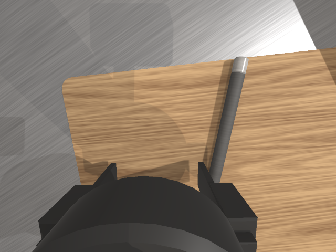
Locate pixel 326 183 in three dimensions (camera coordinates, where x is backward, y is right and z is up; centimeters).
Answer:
(-16.0, 15.7, -5.7)

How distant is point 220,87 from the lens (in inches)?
5.74

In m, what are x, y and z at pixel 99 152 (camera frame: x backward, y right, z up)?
(-0.155, -0.065, -0.025)

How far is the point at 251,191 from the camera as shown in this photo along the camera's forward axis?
0.161 meters

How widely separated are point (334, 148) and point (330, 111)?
0.036 metres

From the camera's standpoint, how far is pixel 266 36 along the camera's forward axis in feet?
0.461

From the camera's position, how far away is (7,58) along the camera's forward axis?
14.3 cm

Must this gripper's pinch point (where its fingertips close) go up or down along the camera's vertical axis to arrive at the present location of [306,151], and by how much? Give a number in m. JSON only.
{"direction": "up", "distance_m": 0.020}

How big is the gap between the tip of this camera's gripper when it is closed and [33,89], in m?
0.137

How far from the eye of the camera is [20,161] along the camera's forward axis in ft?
0.517

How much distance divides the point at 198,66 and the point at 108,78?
0.081 m

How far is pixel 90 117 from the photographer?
0.150 meters

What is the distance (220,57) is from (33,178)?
0.699 feet

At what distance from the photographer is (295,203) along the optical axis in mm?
163

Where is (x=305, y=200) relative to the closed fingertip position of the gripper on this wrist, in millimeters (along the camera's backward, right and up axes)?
(-17, 148, -32)

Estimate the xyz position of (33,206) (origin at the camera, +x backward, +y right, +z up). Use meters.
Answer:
(-0.165, -0.138, -0.082)

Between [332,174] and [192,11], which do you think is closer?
[192,11]

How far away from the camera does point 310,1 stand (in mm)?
136

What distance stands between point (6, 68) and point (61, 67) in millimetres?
49

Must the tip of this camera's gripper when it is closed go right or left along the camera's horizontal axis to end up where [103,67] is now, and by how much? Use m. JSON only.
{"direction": "left", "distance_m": 0.048}

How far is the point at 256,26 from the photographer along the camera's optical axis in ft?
0.457

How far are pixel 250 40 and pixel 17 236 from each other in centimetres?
30.1

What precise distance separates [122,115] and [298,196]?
190mm
